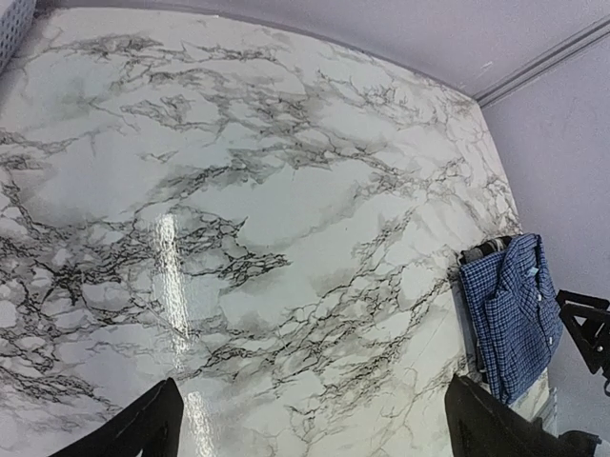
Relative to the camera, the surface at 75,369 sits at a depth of 18.3 cm.
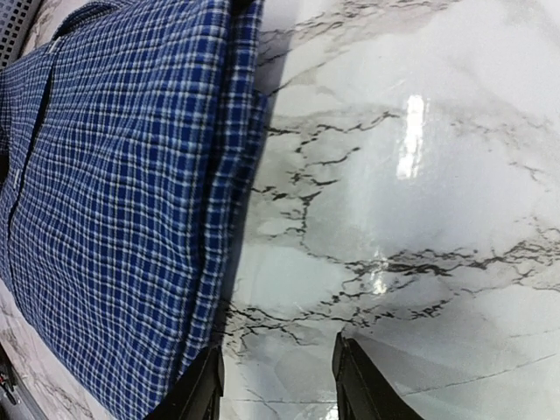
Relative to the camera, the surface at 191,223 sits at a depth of 10.6 cm.
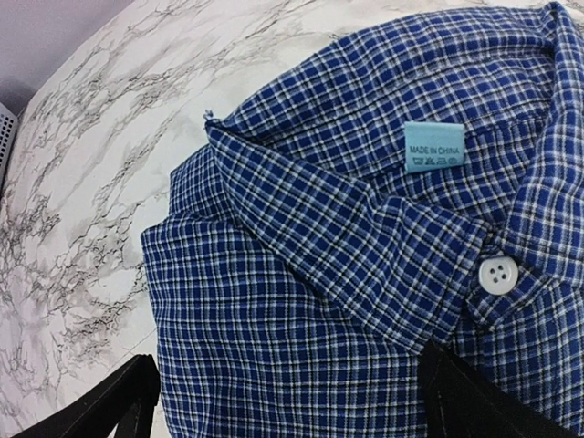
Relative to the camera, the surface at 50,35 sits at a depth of 37.9 cm.
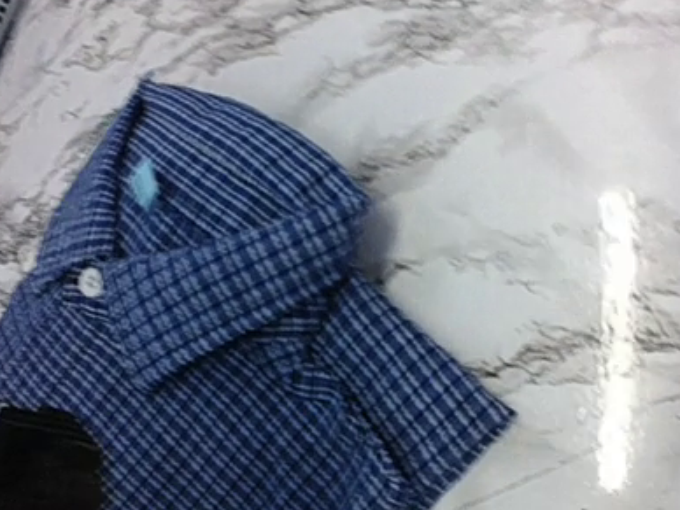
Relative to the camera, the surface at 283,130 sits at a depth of 24.7 cm.
